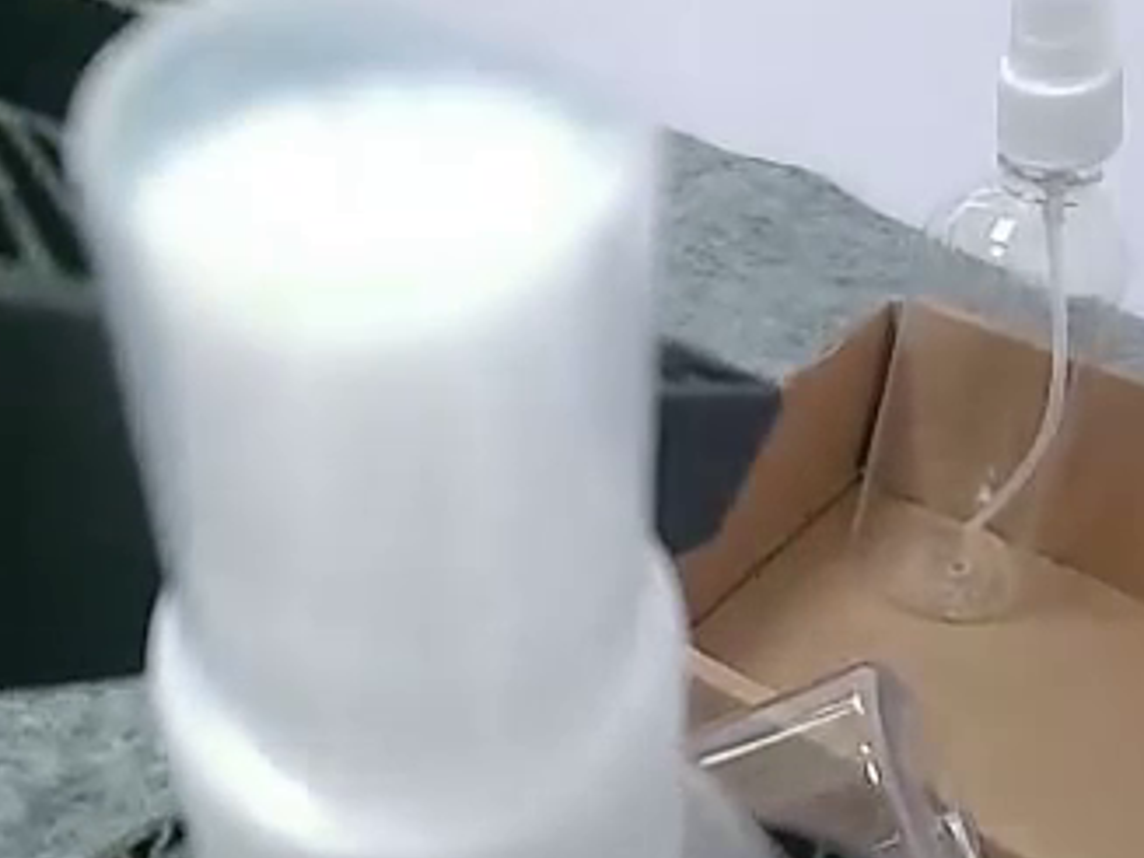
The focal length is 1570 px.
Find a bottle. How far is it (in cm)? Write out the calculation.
Position in the image: (1033, 257)
Endpoints: (938, 255), (1117, 301)
Size in pixels = √((1117 - 938)² + (301 - 255)²) = 185 px
Physical size ≈ 4.4 cm
Distance from the camera = focal length × physical size / size in pixels = 1570 × 4.4 / 185 = 37.3 cm
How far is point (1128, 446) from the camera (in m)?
0.393
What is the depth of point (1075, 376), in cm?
38.5
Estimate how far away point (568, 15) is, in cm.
69.5
